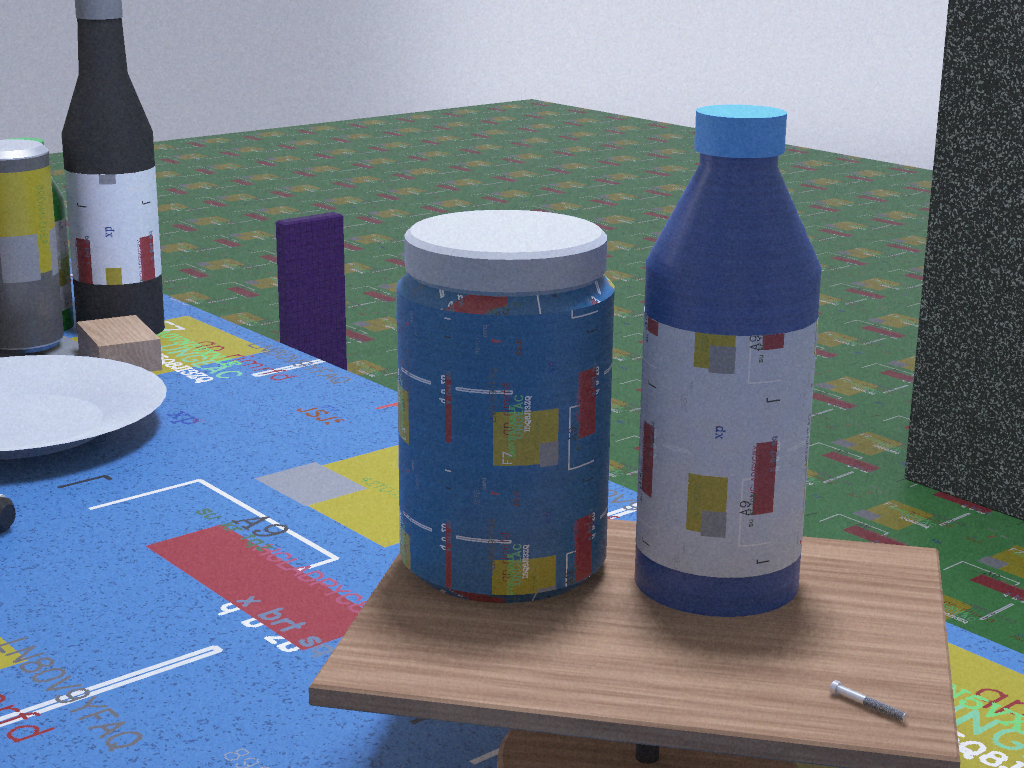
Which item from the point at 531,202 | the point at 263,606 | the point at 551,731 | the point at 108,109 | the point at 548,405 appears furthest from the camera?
the point at 531,202

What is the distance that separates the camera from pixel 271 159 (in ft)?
18.819

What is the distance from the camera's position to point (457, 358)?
1.754 ft

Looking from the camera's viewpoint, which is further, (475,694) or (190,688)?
(190,688)

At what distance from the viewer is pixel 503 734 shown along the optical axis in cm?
61.0

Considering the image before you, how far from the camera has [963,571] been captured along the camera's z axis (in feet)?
8.099

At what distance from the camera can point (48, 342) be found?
1061 millimetres

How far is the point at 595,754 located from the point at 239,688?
0.499 feet

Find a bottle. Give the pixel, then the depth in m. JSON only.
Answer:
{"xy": [727, 379], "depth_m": 0.530}

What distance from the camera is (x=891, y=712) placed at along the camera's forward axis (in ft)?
1.608

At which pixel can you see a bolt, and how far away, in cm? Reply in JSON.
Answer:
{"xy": [866, 701], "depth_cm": 49.6}

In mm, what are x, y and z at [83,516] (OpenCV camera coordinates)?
(-215, 67, 806)

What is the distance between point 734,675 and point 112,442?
495mm

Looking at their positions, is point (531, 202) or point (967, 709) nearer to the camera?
point (967, 709)

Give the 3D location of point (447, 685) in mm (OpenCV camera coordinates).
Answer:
(-20, 96, 509)

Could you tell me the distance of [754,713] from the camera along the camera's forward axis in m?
0.494

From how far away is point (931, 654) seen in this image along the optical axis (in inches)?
20.95

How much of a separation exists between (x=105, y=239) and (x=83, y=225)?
1.8 cm

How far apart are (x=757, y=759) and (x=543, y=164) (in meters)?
5.195
